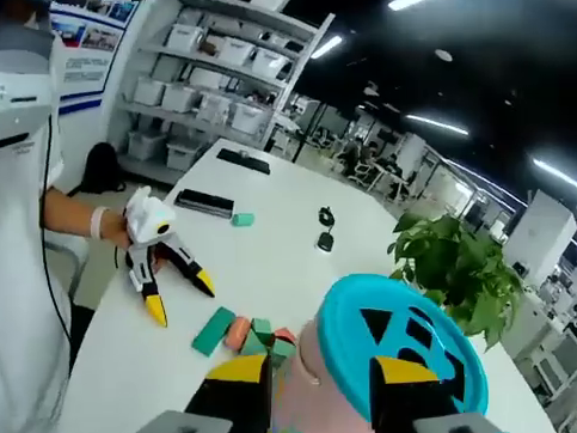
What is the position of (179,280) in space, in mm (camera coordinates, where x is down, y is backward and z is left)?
(109, -410, 197)

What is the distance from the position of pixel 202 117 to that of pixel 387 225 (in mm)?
1819

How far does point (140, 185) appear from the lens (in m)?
2.13

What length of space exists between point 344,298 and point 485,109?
13.324ft

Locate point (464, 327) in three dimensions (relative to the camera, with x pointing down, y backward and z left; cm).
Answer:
(20.3, -35.7, -33.2)

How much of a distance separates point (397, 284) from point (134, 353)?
0.36 m

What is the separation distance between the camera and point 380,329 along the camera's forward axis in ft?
0.66

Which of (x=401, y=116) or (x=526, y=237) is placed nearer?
(x=526, y=237)

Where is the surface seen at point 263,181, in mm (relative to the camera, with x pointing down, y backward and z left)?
(-152, -1069, 108)

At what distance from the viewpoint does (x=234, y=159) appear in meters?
1.19

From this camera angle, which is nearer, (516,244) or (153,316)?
(153,316)

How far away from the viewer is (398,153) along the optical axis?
17.749 ft

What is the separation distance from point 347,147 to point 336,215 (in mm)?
5238

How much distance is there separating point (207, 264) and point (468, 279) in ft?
1.69

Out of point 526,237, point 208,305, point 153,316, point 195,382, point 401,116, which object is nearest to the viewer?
point 195,382

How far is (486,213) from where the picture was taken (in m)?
4.42

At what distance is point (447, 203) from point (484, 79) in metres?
3.51

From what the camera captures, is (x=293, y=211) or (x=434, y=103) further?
(x=434, y=103)

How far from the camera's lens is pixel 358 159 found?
5.76m

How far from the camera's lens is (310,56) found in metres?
1.77

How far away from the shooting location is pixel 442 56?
226.0cm

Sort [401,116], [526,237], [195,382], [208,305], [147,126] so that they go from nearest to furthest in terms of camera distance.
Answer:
[195,382] < [208,305] < [147,126] < [526,237] < [401,116]

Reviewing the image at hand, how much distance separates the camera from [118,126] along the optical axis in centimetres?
195.1
